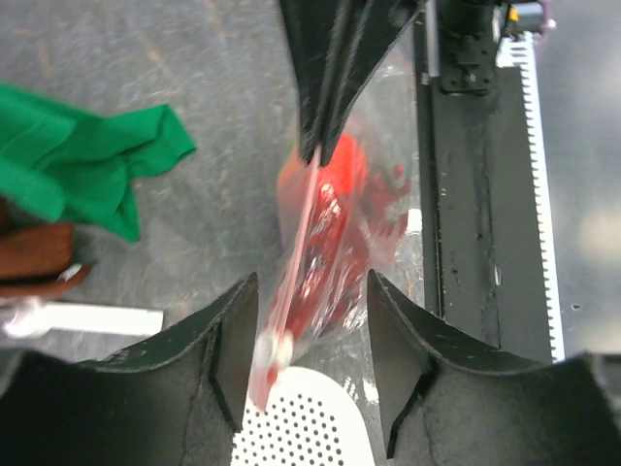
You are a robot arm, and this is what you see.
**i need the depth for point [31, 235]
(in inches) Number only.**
15.6

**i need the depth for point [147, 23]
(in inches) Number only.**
22.0

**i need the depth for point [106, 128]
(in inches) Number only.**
17.1

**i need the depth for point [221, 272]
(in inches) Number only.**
18.9

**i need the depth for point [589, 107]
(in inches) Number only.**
18.1

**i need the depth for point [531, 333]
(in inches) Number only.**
16.7

